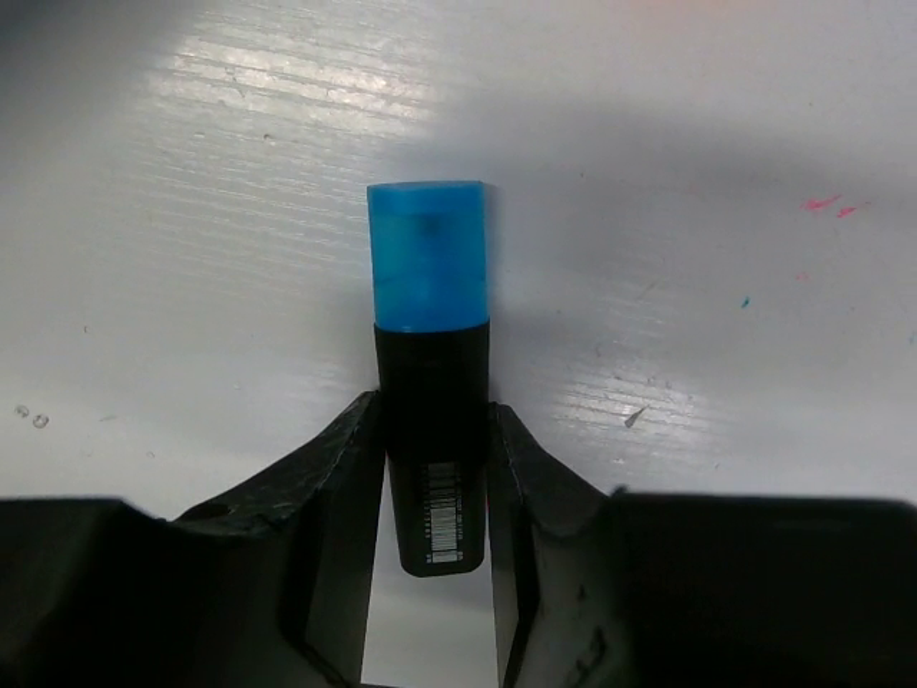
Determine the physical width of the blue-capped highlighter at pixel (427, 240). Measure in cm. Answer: 2.6 cm.
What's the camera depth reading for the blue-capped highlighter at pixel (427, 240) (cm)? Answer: 12.1 cm.
